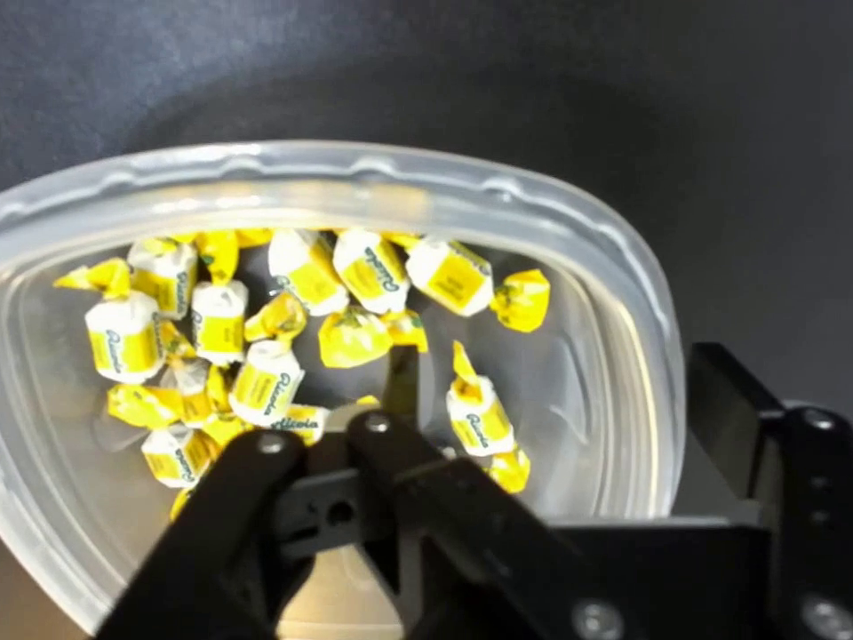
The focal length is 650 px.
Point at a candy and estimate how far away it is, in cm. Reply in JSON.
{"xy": [122, 327], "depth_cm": 16.8}
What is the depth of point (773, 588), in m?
0.076
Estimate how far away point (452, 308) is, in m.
0.176
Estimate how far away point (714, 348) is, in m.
0.158
